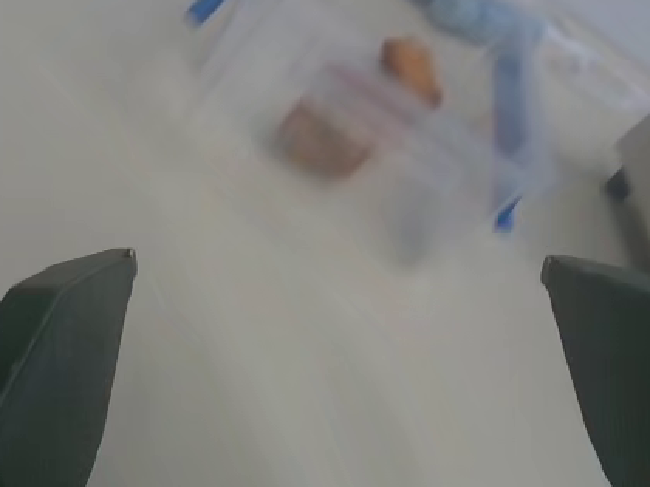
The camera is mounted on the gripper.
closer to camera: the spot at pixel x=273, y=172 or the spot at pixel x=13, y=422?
the spot at pixel x=13, y=422
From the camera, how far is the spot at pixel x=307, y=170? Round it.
around 24 centimetres
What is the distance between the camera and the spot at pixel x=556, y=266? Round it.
around 10 centimetres
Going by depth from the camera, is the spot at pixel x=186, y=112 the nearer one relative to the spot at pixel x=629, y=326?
no
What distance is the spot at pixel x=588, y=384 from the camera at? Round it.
around 9 centimetres
